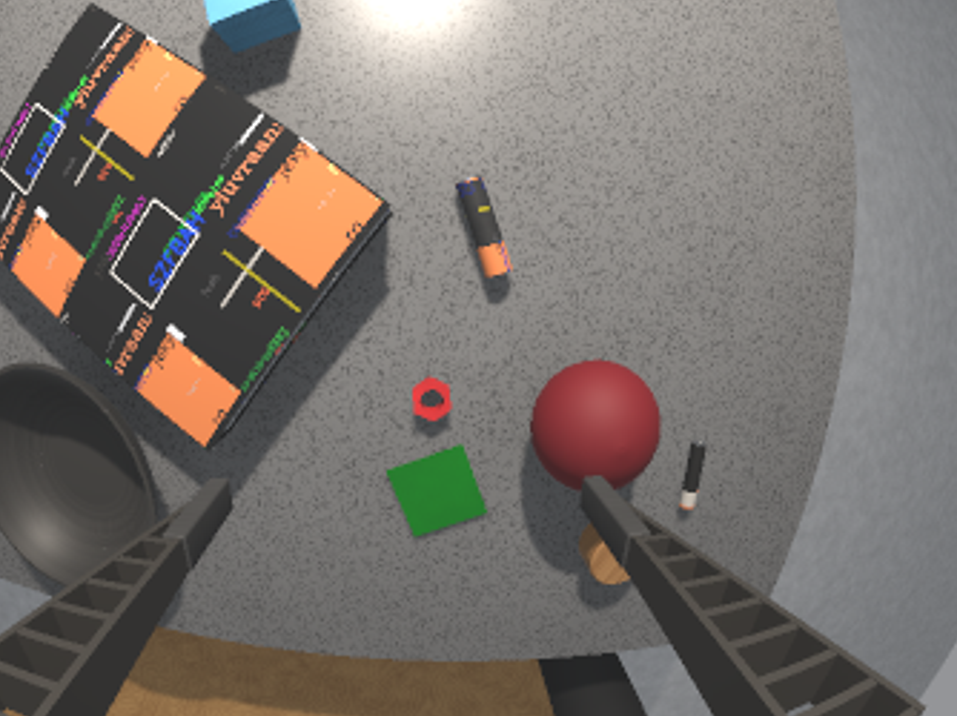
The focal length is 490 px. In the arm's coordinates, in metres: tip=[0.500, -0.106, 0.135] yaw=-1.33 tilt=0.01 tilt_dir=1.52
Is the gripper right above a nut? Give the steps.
Nut: at (431, 410)
Going straight down, the gripper lands at: (407, 387)
Offset right in the picture ≈ 0.013 m
Offset up in the picture ≈ -0.010 m
Picture right, in the arm's axes = (cos(yaw), sin(yaw)) = (cos(-1.33), sin(-1.33)) = (0.238, -0.971)
Picture up, in the arm's axes = (-sin(yaw), cos(yaw)) = (0.971, 0.238)
Move = offset right × picture right + offset up × picture up = 0.013 × (0.238, -0.971) + (-0.010) × (0.971, 0.238) = (-0.007, -0.015) m
New position = tip + move = (0.500, -0.106) + (-0.007, -0.015) = (0.493, -0.121) m
Distance to move = √((-0.007)² + (-0.015)²) = 0.017 m
Lined up (within 0.02 m)? 0.017 < 0.02, so yes
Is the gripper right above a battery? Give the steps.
Battery: at (482, 227)
Going straight down, the gripper lands at: (407, 387)
Offset right in the picture ≈ 0.037 m
Offset up in the picture ≈ 0.084 m
Picture right, in the arm's axes = (cos(yaw), sin(yaw)) = (cos(-1.33), sin(-1.33)) = (0.238, -0.971)
Picture up, in the arm's axes = (-sin(yaw), cos(yaw)) = (0.971, 0.238)
Move = offset right × picture right + offset up × picture up = 0.037 × (0.238, -0.971) + 0.084 × (0.971, 0.238) = (0.090, -0.016) m
New position = tip + move = (0.500, -0.106) + (0.090, -0.016) = (0.590, -0.122) m
Distance to move = √(0.090² + (-0.016)²) = 0.091 m
Lined up (within 0.02 m)? 0.091 ≥ 0.02, so no
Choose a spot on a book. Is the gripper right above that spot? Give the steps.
Book: at (170, 221)
Going straight down, the gripper lands at: (407, 387)
Offset right in the picture ≈ -0.113 m
Offset up in the picture ≈ 0.090 m
Picture right, in the arm's axes = (cos(yaw), sin(yaw)) = (cos(-1.33), sin(-1.33)) = (0.238, -0.971)
Picture up, in the arm's axes = (-sin(yaw), cos(yaw)) = (0.971, 0.238)
Move = offset right × picture right + offset up × picture up = -0.113 × (0.238, -0.971) + 0.090 × (0.971, 0.238) = (0.060, 0.131) m
New position = tip + move = (0.500, -0.106) + (0.060, 0.131) = (0.560, 0.025) m
Distance to move = √(0.060² + 0.131²) = 0.144 m
Lined up (within 0.02 m)? 0.144 ≥ 0.02, so no
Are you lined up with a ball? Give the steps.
Ball: at (594, 425)
Going straight down, the gripper lands at: (407, 387)
Offset right in the picture ≈ 0.081 m
Offset up in the picture ≈ -0.001 m
Picture right, in the arm's axes = (cos(yaw), sin(yaw)) = (cos(-1.33), sin(-1.33)) = (0.238, -0.971)
Picture up, in the arm's axes = (-sin(yaw), cos(yaw)) = (0.971, 0.238)
Move = offset right × picture right + offset up × picture up = 0.081 × (0.238, -0.971) + (-0.001) × (0.971, 0.238) = (0.018, -0.079) m
New position = tip + move = (0.500, -0.106) + (0.018, -0.079) = (0.518, -0.185) m
Distance to move = √(0.018² + (-0.079)²) = 0.081 m
Lined up (within 0.02 m)? 0.081 ≥ 0.02, so no
